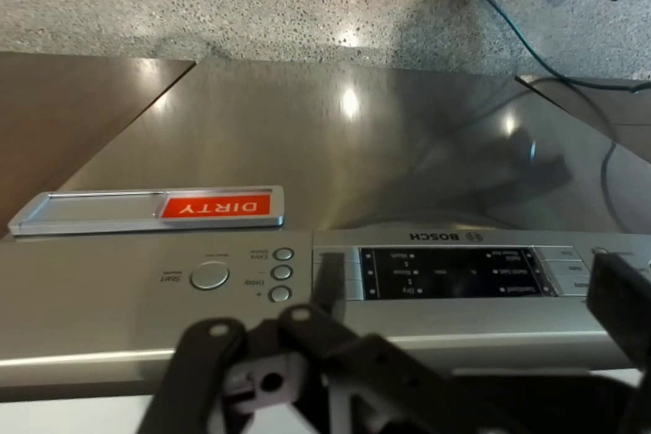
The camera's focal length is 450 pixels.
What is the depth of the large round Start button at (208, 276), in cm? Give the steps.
True size ≈ 2.3 cm
Opposite edges: (189, 276), (229, 276)
Size in pixels = 229 - 189 = 40 px
Distance from the camera = focal length * true size / size in pixels = 450 * 2.3 / 40 = 25.9 cm
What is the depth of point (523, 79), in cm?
90.1
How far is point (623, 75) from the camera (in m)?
1.003
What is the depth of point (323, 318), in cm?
11.4
